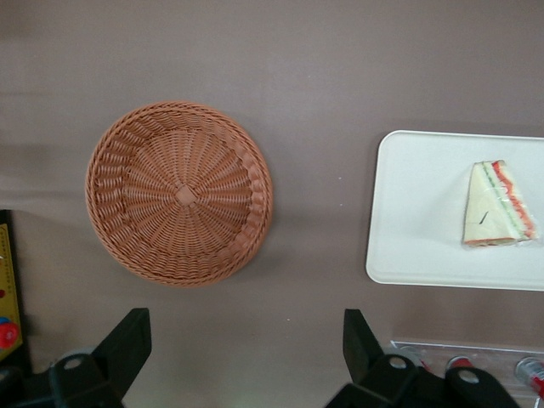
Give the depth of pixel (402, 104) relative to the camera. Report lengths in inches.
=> 21.0 in
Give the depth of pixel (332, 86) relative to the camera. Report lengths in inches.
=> 20.8 in
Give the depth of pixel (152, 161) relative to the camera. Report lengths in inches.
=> 21.4 in
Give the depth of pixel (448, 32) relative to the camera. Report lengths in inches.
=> 20.1 in
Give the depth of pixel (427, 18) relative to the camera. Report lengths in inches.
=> 20.0 in
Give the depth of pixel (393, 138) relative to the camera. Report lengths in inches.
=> 21.3 in
